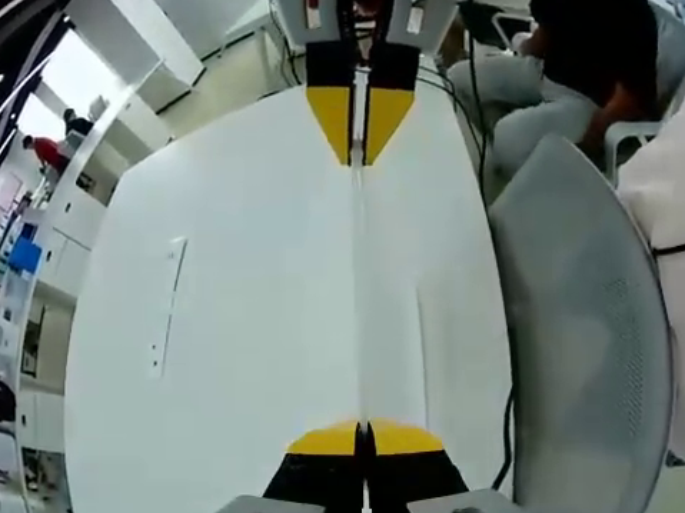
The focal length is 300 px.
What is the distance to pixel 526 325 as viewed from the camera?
1.017 ft

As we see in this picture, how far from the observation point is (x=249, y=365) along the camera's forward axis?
412mm

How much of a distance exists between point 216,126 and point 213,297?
0.558 meters

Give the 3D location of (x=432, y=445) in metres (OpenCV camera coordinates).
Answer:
(0.028, 0.059, 0.079)

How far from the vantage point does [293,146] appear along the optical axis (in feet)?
1.944

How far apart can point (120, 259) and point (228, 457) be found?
0.631 m

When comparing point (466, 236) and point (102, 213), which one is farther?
point (102, 213)

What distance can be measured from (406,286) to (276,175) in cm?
34.4

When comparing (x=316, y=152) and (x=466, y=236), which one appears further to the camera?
(x=316, y=152)

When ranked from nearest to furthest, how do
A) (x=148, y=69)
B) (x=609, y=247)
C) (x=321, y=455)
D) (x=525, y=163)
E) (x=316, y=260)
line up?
(x=321, y=455) < (x=609, y=247) < (x=525, y=163) < (x=316, y=260) < (x=148, y=69)

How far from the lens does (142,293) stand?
0.581m

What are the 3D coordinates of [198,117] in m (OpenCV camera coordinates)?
(-1.492, -1.448, 2.642)

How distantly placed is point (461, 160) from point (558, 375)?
1.132ft

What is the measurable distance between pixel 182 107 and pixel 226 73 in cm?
67.5

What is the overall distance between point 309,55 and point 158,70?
4.022m

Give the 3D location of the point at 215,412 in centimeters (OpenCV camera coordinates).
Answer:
(-20.2, 23.7, 39.6)

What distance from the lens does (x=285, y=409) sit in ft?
1.196

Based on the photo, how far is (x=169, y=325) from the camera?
50.6 cm

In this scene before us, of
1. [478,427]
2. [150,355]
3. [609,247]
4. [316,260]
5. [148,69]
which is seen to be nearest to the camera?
[609,247]

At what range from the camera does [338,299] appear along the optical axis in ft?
1.345

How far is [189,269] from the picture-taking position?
21.51 inches

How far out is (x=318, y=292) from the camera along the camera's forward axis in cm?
42.5

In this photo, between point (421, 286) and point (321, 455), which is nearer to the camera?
point (321, 455)
